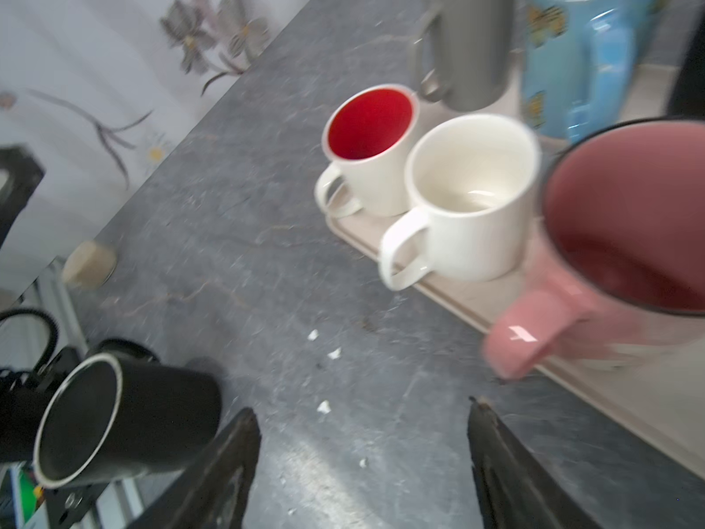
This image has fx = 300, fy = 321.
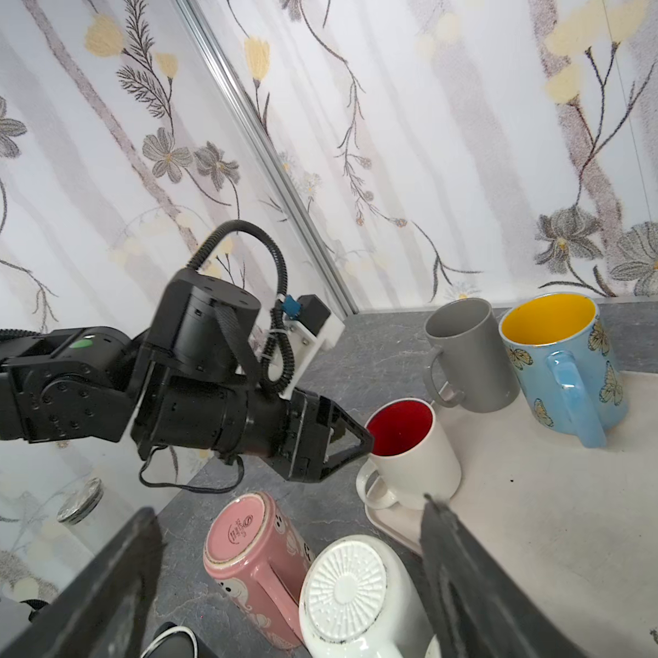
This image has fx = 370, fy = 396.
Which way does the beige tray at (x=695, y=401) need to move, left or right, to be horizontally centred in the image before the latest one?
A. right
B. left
B

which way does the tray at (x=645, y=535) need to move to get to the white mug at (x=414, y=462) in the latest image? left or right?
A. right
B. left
B

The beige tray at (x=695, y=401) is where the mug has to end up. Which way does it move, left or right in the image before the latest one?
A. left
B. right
B

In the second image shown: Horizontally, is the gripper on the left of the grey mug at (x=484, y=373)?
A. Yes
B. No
A

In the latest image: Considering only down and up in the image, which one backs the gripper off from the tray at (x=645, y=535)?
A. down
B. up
B

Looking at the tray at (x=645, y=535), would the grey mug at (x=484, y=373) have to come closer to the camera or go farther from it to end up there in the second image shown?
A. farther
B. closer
B

